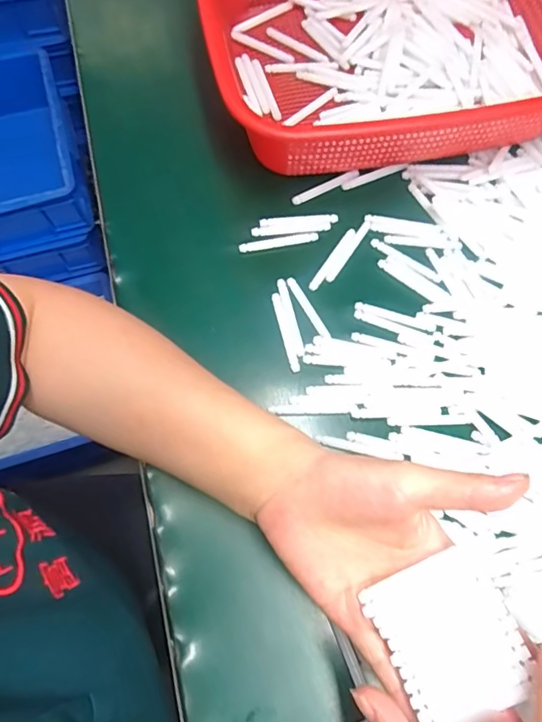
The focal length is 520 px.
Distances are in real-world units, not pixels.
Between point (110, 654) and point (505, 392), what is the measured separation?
278 millimetres

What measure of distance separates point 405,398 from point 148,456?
0.17 metres

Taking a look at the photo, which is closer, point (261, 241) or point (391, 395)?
point (391, 395)

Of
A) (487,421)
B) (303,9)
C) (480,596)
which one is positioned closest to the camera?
(480,596)

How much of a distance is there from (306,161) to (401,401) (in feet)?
0.62

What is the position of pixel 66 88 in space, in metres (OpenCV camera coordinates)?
(-0.359, -0.483, 0.941)

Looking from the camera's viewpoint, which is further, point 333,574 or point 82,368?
point 82,368

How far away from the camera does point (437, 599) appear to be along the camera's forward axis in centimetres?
24.5

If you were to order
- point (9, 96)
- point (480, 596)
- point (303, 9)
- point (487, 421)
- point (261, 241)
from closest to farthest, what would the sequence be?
point (480, 596) → point (487, 421) → point (261, 241) → point (303, 9) → point (9, 96)

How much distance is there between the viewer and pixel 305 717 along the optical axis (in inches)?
11.33

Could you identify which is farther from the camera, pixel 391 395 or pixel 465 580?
pixel 391 395

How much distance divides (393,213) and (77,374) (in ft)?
0.83

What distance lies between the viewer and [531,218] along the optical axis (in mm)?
385

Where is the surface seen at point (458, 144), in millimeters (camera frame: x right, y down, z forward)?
(145, -166, 390)

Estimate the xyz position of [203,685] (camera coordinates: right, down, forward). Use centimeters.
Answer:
(-3.7, 18.2, 29.4)

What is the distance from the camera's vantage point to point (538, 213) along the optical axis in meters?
0.39

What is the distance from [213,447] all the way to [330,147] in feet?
0.73

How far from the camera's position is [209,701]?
0.958 feet

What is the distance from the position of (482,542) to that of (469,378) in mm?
105

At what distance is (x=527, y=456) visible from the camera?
330 mm

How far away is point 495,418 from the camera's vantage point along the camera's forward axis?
0.34 m

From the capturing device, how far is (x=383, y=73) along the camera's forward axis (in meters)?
0.41

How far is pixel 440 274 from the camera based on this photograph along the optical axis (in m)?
0.38
